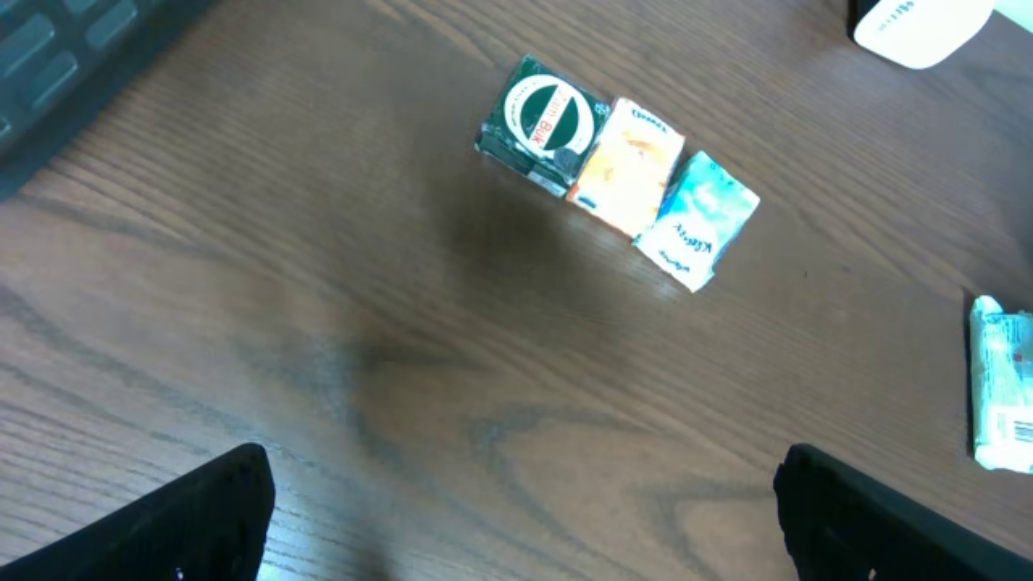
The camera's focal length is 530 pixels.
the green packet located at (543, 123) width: 6.0 cm
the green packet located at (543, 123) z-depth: 30.6 cm
